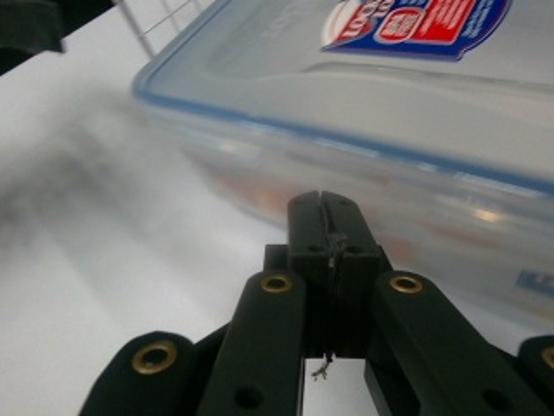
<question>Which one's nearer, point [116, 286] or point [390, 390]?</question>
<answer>Point [390, 390].</answer>
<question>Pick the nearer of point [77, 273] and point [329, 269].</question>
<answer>Point [329, 269].</answer>
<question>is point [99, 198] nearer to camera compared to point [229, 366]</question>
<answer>No.</answer>
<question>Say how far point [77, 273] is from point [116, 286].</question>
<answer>3.0 centimetres.</answer>
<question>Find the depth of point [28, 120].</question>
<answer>32.3 centimetres.</answer>
